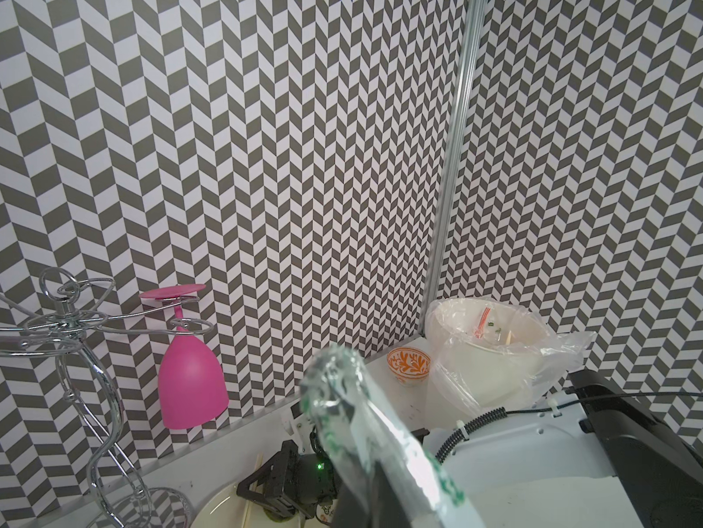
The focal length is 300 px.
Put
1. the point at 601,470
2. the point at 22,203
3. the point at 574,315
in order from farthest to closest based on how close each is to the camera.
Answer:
the point at 574,315
the point at 22,203
the point at 601,470

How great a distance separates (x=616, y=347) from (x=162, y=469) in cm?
88.3

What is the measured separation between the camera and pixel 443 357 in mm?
460

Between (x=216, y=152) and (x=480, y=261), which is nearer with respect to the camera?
(x=216, y=152)

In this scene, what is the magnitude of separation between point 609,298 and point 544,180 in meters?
0.258

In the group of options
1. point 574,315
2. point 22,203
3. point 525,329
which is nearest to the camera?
point 22,203

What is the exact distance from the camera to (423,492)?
64 mm

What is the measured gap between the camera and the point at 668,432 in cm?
22.8

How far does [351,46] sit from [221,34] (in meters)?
0.222

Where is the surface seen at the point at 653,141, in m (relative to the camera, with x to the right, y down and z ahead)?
(0.517, -0.197, 0.515)

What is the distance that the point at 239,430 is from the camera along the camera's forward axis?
566mm

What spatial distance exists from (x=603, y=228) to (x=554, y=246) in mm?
88

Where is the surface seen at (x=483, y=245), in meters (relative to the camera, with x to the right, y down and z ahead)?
(0.338, -0.042, 0.754)

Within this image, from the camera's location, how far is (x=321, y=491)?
0.369m

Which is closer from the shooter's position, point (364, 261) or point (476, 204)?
point (364, 261)

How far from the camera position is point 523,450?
270mm

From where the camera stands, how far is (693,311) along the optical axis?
49.8cm

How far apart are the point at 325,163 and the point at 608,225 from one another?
0.550 metres

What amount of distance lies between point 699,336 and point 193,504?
2.889 ft

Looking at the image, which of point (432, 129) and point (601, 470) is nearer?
point (601, 470)

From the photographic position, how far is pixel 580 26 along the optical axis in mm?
570

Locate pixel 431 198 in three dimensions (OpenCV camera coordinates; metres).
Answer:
(0.213, -0.157, 0.786)

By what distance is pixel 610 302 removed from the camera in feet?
1.907
